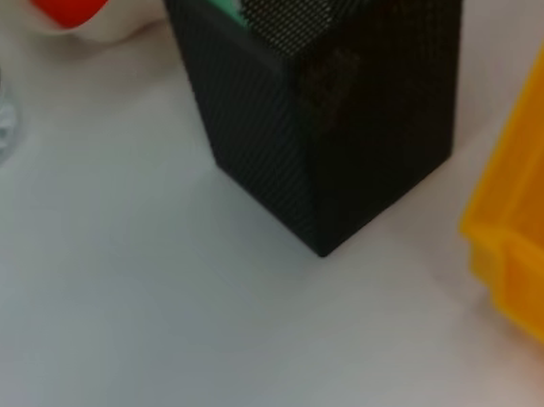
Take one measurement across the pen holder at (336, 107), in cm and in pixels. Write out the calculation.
Actual size ~ 9.6 cm
Edges: (199, 114), (454, 114)
Apparent size = 454 - 199 = 255 px
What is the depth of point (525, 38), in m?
0.355
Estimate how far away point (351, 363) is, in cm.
30.3
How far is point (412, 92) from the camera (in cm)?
28.3
